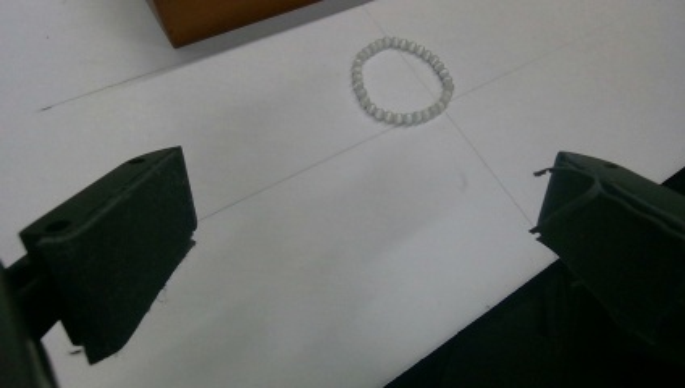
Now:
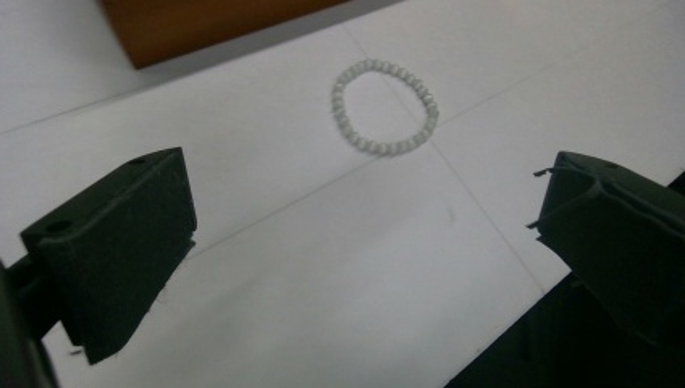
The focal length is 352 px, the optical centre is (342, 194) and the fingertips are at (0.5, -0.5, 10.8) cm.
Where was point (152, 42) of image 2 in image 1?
[189, 22]
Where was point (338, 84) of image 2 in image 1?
[357, 60]
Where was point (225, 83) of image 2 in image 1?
[253, 59]
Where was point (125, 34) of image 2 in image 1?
[165, 14]
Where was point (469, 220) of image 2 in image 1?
[481, 186]
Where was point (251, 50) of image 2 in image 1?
[277, 30]
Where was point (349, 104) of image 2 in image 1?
[368, 78]
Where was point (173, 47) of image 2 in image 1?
[207, 27]
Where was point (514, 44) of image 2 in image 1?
[532, 22]
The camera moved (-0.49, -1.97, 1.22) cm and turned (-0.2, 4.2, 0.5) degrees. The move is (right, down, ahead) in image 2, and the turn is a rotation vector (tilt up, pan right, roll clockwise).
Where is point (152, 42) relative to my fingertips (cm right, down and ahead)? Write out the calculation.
Match in image 1: (189, 22)
Lens distortion: small
Corrected for the turn = (189, 22) rotated by (0.2, -4.2, -0.5) degrees = (155, 16)
Disparity in y = 16 - 42 = -26 px
Pixels from centre = 16 - 194 = -178 px
Depth = (focal length * move down - pixels from centre * move ahead) / disparity = (352 * (-1.97) - (-178) * 1.22) / (-26) = (-693.44 - (-217.16)) / (-26) = -476.28 / (-26) = 18.3 cm
Right of the camera ≈ -10.0 cm
Down from the camera ≈ -8.0 cm
From the fingertips = (right, down, depth) - fingertips = (-10.0, -8.0, 18.3) - (0.5, -0.5, 10.8) = (-10.5, -7.5, 7.5) cm
Between the fingers? no
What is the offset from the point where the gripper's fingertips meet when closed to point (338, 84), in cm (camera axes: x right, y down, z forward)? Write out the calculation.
Match in image 1: (357, 60)
Lens distortion: small
Corrected for the turn = (357, 60) rotated by (0.2, -4.2, -0.5) degrees = (330, 59)
Disparity in y = 59 - 84 = -25 px
Pixels from centre = 59 - 194 = -135 px
Depth = (focal length * move down - pixels from centre * move ahead) / disparity = (352 * (-1.97) - (-135) * 1.22) / (-25) = (-693.44 - (-164.7)) / (-25) = -528.74 / (-25) = 21.1 cm
Right of the camera = (x - centre x) * depth / focal length = (338 - 342) * 21.1 / 352 = -0.2 cm
Down from the camera = (y - centre y) * depth / focal length = (84 - 194) * 21.1 / 352 = -6.6 cm
From the fingertips = (right, down, depth) - fingertips = (-0.2, -6.6, 21.1) - (0.5, -0.5, 10.8) = (-0.7, -6.1, 10.3) cm
Between the fingers? no
